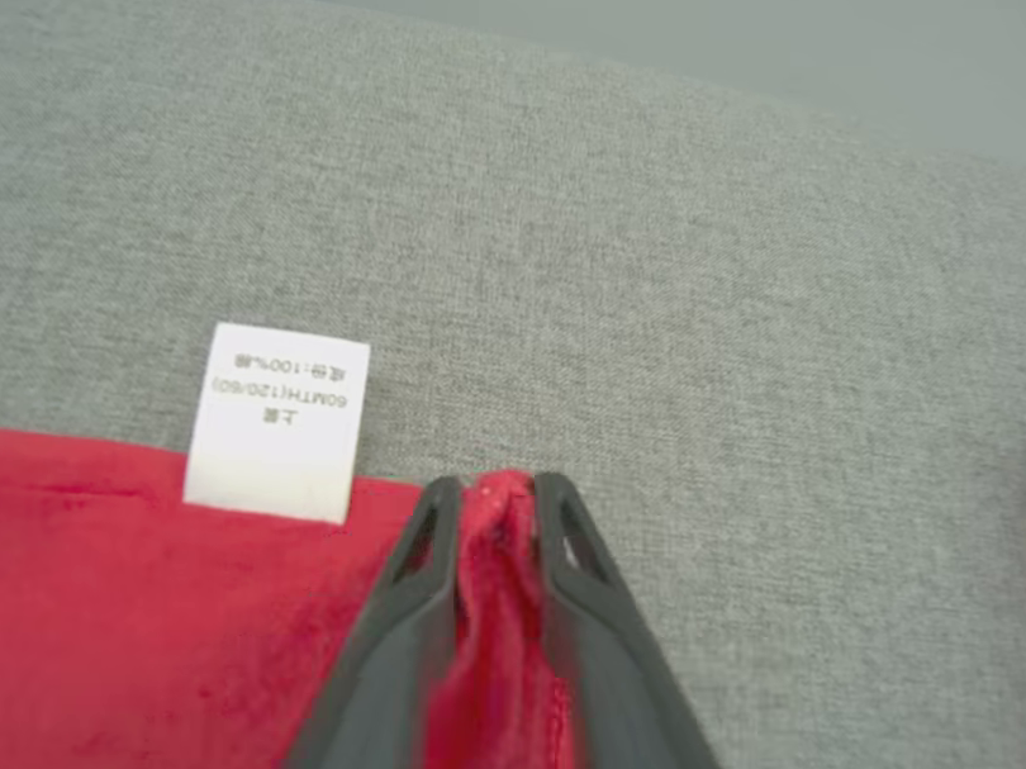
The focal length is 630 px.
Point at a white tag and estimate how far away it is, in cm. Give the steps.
Pixel: (285, 379)
Edges: (264, 512), (289, 331)
Apparent span = √((289 - 264)² + (512 - 331)²) = 183 px
True span ≈ 3.0 cm
Distance = focal length × true span / apparent span = 630 × 3.0 / 183 = 10.3 cm
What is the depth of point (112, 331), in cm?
11.9
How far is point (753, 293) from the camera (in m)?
0.16
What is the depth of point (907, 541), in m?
0.13
